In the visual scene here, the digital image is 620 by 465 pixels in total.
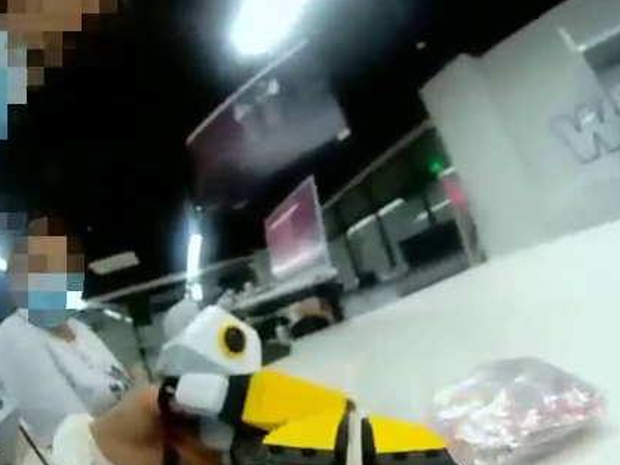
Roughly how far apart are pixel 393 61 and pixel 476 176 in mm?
1386

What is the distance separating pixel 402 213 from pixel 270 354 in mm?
3785

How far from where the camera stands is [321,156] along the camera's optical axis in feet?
2.611

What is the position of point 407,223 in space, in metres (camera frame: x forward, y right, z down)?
(4.024, 1.273, -0.132)

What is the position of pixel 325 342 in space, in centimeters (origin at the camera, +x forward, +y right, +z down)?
(58.2, 2.8, 21.1)

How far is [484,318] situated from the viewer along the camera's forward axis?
13.19 inches

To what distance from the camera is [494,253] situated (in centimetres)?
262.1

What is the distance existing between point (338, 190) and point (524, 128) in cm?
313.3

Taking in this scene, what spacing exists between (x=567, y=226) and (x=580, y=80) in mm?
1358

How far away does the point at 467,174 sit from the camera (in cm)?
279.0

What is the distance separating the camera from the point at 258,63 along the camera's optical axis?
2400 mm

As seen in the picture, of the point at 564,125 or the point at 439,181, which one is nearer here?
the point at 564,125

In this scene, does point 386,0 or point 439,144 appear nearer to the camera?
point 386,0

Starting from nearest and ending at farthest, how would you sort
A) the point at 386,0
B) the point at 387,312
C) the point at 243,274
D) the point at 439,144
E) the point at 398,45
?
the point at 387,312 < the point at 386,0 < the point at 398,45 < the point at 439,144 < the point at 243,274

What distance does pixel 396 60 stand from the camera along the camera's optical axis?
2667 millimetres

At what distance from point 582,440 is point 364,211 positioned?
466.8cm

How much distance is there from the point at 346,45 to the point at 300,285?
248.8 cm

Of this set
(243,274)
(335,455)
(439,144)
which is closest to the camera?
(335,455)

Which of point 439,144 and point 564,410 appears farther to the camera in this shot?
point 439,144

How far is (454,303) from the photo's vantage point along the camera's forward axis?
1.688 ft

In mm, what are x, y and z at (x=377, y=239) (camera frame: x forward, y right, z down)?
(4491, 973, 102)

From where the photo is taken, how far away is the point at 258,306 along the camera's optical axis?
0.671 meters

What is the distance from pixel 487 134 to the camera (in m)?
2.539
